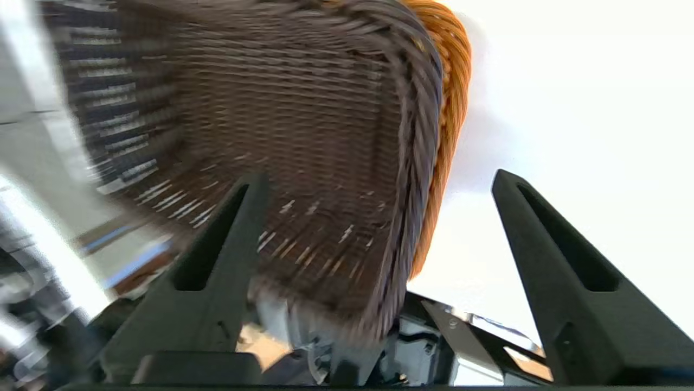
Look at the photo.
(1) Let me know the depth of pixel [596, 32]. Use centimeters. Number only.
Solution: 26.2
(2) Depth reading at pixel [502, 54], in centimeters? Number only.
Solution: 29.4
(3) Need depth of pixel [477, 20] from the camera. Use centimeters. Number only.
Solution: 29.3
